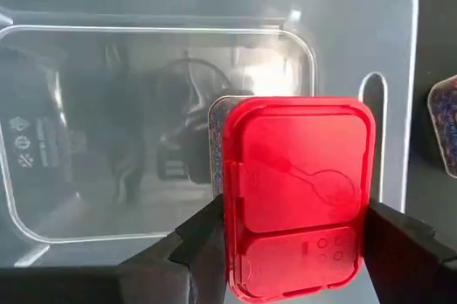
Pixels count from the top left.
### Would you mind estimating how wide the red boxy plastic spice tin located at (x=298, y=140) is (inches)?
1.8 inches

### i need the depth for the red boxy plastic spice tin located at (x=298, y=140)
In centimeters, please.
8.2 centimeters

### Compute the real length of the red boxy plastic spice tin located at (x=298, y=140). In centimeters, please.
6.4 centimeters

